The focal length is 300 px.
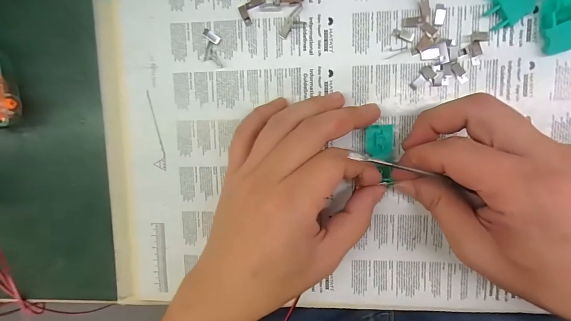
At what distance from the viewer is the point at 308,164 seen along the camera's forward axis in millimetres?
166

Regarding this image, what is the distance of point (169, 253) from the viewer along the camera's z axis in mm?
239

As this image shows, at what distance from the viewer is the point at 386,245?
219mm

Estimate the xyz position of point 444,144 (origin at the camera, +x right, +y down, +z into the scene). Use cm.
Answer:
(8.8, -0.9, 16.6)

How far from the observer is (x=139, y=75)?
224mm

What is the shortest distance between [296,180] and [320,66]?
0.311 ft

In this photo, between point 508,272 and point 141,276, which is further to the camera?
point 141,276

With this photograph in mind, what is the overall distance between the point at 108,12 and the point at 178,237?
0.177m

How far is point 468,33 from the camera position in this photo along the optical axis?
0.651ft

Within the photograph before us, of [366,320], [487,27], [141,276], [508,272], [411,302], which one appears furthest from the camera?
[366,320]

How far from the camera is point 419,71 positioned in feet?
0.669

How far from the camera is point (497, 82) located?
200 millimetres

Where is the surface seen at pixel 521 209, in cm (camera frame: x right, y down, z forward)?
(11.0, 2.3, 14.0)

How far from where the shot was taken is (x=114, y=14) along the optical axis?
222 mm

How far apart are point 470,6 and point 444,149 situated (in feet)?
0.346

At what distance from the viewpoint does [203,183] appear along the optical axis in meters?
0.230

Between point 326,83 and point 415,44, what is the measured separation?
0.207ft

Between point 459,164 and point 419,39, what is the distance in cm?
9.3

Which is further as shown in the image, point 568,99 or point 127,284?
point 127,284

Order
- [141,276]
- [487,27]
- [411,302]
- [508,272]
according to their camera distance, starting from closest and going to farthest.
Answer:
[508,272]
[487,27]
[411,302]
[141,276]

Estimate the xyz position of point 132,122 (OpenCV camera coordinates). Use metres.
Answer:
(-0.117, -0.029, 0.231)

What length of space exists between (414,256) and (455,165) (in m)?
0.090

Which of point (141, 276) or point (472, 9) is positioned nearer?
point (472, 9)
